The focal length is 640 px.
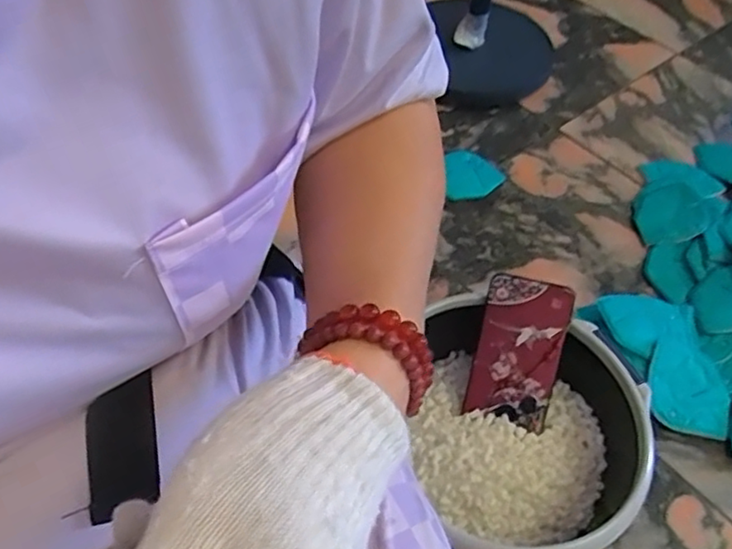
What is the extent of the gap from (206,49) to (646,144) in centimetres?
115.3

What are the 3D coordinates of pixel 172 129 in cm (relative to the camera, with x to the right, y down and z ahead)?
(-6.5, -4.9, 21.2)

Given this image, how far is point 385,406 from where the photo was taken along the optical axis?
0.721 feet

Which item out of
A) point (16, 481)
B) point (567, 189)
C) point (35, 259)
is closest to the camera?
point (35, 259)

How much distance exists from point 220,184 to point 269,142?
1.03 inches

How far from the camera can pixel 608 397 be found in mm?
597

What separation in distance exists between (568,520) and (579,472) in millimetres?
46

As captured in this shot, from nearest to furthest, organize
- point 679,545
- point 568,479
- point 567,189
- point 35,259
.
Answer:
point 35,259, point 568,479, point 679,545, point 567,189

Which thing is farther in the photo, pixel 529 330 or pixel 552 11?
pixel 552 11

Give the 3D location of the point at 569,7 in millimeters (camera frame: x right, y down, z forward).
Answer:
(453, -596, 1435)

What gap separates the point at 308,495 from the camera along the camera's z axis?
0.193 meters

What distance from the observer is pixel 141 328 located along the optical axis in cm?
25.0

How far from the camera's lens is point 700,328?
0.910 m

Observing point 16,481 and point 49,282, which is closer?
point 49,282

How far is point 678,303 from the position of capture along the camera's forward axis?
0.935 metres

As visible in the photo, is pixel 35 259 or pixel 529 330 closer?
pixel 35 259

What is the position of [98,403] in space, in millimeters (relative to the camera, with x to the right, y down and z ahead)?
(-128, 62, 299)

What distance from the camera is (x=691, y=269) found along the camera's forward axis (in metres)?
0.981

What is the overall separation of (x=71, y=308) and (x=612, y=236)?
94.6 cm

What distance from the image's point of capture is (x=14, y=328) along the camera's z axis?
0.217m

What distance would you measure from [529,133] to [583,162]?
110 millimetres

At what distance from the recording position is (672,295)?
3.107 ft

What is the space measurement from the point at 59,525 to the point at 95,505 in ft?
0.058
